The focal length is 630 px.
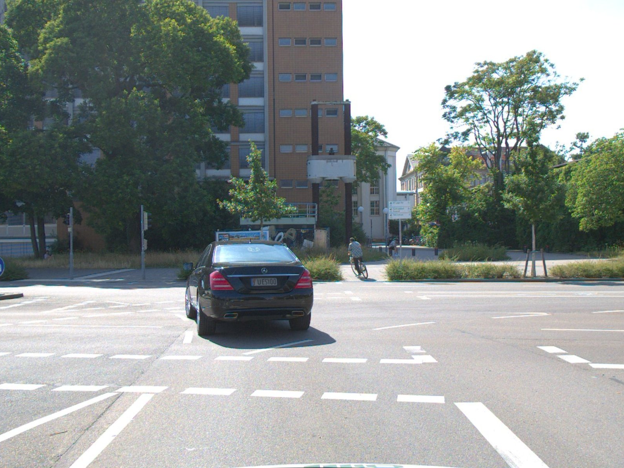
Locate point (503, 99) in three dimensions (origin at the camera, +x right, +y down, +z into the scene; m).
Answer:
(18.02, -12.04, 58.92)

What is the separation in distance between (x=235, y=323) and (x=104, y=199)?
31.3 m

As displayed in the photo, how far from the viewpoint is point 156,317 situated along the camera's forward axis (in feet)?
45.1

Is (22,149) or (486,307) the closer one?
(486,307)

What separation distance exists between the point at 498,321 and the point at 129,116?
104ft

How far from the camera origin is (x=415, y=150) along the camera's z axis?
6597cm

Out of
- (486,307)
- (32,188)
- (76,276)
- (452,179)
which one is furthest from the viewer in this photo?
(452,179)

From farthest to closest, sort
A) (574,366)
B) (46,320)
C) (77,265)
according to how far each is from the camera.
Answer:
1. (77,265)
2. (46,320)
3. (574,366)

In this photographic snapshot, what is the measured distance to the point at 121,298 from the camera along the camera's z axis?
19421 millimetres

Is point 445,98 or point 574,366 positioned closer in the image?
point 574,366

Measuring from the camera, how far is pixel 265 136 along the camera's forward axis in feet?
220

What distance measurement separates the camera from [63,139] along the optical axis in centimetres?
3724

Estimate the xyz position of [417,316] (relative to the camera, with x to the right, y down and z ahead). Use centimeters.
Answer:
(210, 157, 1252)

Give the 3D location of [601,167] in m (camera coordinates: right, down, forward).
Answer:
(15.26, -3.36, 33.03)

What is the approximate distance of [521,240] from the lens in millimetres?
50336

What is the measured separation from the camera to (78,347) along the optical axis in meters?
9.49

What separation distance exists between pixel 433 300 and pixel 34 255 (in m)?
35.6

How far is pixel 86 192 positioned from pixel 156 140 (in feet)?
22.4

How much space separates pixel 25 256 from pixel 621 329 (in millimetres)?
47076

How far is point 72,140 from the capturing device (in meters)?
38.9

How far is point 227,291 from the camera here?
9.23 meters

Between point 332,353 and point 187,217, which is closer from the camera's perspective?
point 332,353

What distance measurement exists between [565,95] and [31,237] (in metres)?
48.1
